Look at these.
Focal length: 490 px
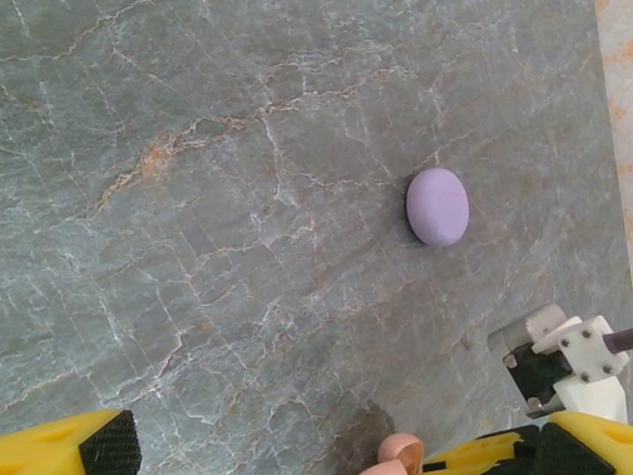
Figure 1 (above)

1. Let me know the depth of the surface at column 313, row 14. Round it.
~11 in
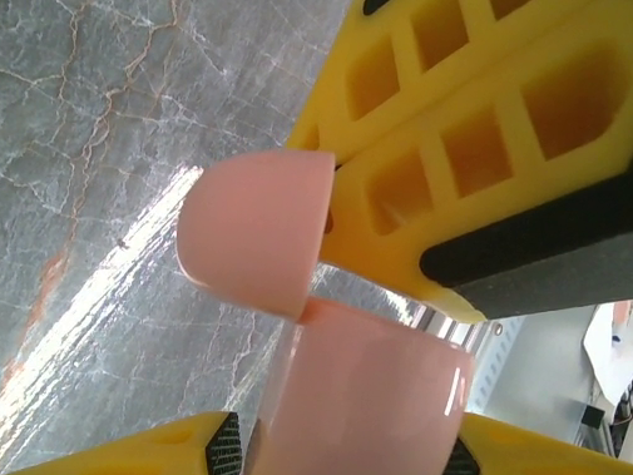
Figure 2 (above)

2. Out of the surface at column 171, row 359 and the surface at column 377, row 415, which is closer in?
the surface at column 377, row 415
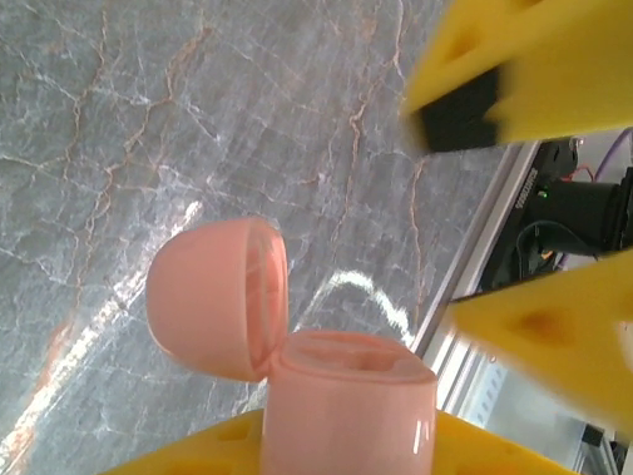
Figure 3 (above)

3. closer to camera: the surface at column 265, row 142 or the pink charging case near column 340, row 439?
the pink charging case near column 340, row 439
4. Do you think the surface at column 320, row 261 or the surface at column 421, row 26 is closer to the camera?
the surface at column 320, row 261
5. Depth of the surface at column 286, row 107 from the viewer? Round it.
~8 in
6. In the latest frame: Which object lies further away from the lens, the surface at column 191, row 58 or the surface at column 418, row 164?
the surface at column 418, row 164
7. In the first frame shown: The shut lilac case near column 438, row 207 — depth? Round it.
~12 in
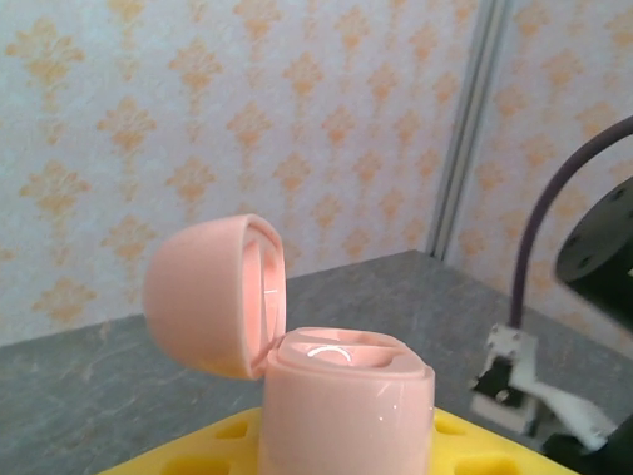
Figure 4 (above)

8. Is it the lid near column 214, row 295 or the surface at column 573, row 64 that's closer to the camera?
the lid near column 214, row 295
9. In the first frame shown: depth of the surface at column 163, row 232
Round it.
~8 in
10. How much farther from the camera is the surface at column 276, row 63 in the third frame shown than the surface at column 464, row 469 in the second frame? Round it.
5 in
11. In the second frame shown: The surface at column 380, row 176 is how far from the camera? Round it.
~3 in
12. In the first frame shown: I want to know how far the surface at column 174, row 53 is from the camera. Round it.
~8 in
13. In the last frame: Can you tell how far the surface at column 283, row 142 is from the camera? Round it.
~25 in
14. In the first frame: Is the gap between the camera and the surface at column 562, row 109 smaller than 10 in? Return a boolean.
false
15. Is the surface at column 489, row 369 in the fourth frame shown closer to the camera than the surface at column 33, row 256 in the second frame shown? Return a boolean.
false
